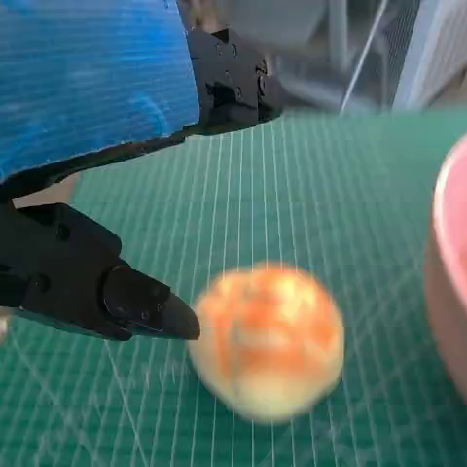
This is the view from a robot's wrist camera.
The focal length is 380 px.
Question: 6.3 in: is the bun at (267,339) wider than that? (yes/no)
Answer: No.

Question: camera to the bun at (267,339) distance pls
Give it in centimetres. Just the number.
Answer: 16.8

